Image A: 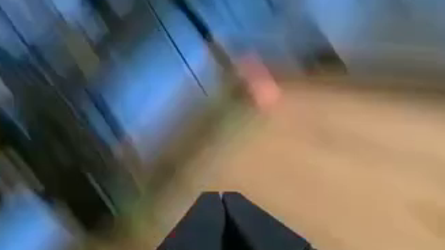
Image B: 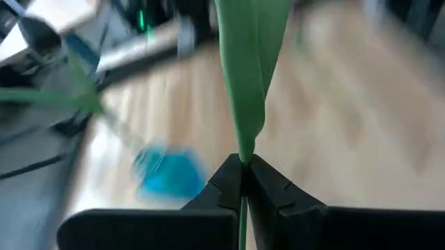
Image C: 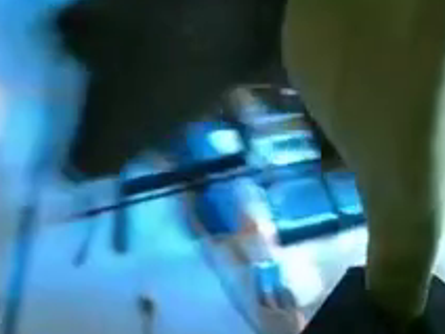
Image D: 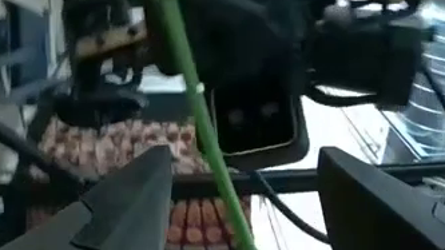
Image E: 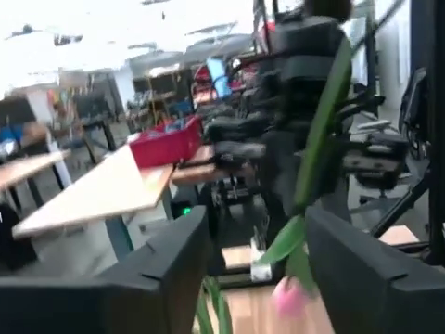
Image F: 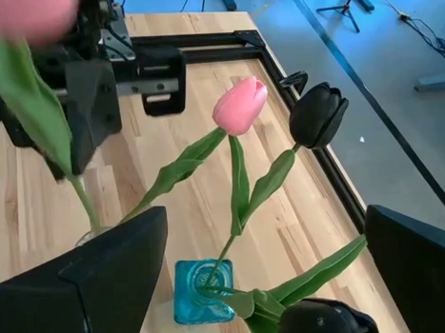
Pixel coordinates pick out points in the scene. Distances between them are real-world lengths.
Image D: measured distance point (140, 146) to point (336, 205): 140.2 in
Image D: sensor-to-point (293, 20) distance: 7.4 in
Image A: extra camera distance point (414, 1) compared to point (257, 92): 51.3 in
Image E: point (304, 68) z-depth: 10.7 in
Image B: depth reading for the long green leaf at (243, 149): 4.0 in
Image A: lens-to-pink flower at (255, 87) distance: 25.3 in
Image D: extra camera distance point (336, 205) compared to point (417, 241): 1.1 in
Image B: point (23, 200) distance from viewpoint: 71.9 in
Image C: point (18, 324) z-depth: 93.7 in
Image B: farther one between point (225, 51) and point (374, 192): point (374, 192)
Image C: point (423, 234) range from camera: 3.5 in
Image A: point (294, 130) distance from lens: 21.0 in
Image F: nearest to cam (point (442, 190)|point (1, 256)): point (1, 256)
